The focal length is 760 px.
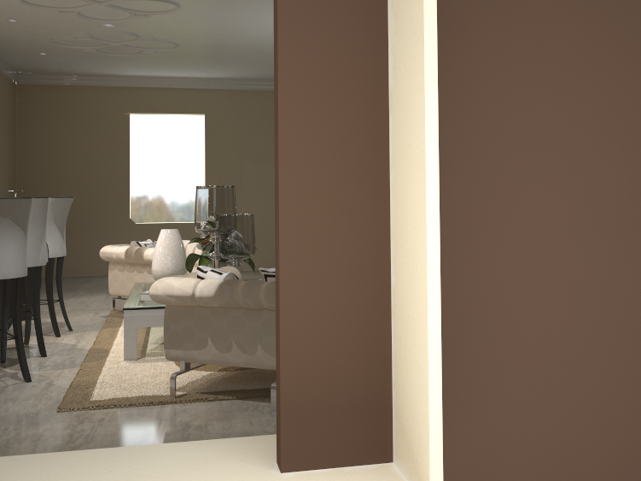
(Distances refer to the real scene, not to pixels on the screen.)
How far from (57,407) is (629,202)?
3.02 m

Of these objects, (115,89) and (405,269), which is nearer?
(405,269)

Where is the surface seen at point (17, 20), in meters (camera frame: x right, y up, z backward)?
(-2.48, 1.79, -6.15)

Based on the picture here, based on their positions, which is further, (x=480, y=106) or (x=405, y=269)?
(x=480, y=106)

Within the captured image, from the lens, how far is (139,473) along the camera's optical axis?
3.06ft

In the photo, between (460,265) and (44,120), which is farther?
(44,120)

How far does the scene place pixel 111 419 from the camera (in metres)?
3.31

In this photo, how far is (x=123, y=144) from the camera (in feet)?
30.0

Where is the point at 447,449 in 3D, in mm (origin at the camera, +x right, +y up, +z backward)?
(158, -258, -959)

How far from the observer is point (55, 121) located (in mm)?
8991

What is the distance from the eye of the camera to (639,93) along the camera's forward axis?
0.98 m

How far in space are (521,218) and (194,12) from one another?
5.33 meters

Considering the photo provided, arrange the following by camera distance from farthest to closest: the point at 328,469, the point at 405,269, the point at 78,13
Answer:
the point at 78,13, the point at 328,469, the point at 405,269

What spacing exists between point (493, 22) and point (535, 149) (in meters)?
0.17

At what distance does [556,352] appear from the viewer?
98 cm

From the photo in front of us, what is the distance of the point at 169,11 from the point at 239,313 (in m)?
3.20

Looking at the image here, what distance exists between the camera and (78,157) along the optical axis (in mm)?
9065

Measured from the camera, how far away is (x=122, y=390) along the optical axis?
3.75 meters

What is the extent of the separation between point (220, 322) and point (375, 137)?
2713mm

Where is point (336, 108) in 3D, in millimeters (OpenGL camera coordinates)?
(20, 159, -908)

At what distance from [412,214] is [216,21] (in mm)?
5693

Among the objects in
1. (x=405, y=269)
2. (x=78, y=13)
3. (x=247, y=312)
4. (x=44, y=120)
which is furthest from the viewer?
(x=44, y=120)

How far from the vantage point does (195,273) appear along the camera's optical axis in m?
3.82
